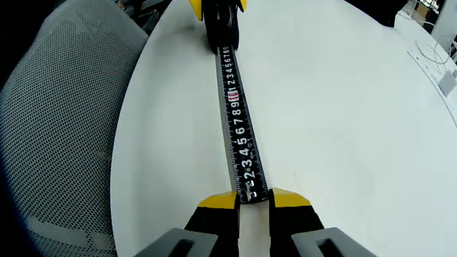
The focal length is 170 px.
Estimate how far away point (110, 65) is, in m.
0.201
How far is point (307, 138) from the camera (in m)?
0.150
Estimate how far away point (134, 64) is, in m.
0.258
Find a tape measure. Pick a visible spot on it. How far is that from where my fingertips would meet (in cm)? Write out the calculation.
Where the fingertips would meet: pixel (254, 189), depth ≈ 12.5 cm
Tape measure: pixel (251, 183), depth ≈ 12.2 cm
Ahead = object depth - fingertip depth = 12.2 - 12.5 = -0.3 cm
Right of the fingertips ≈ -0.3 cm
Down from the fingertips ≈ -0.7 cm
Distance = √(ahead² + right² + down²) = √((-0.3)² + (-0.3)² + (-0.7)²) = 0.8 cm
